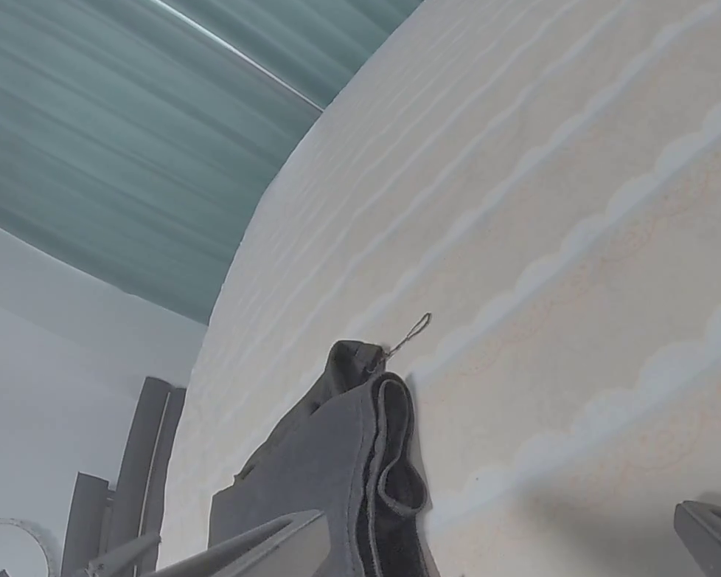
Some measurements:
Camera distance of the spot at (252, 190), in millimetres? No need to be exact. Number only.

1948

What's the depth of the spot at (483, 388) in this frame, in millimetres? No need to be exact. Number only.

160

The spot at (589, 150) vs the spot at (276, 37), which is nearer the lens?

spot at (589, 150)

In this image, is the spot at (448, 160) over 400 mm away from the camera?

No.

For this image, is the spot at (666, 249) less than 240 mm away from the camera?

Yes.

Estimate the camera's range to the spot at (707, 484). Report lengths in millimetres. No need to be exact. Number only.

67

The spot at (666, 249) to the spot at (589, 150), how far, in millimetres? No need to be exact. Number only.

81

distance the spot at (448, 160) and the spot at (483, 388)
Report lengths in millimetres. No need to be exact. Number only.

199

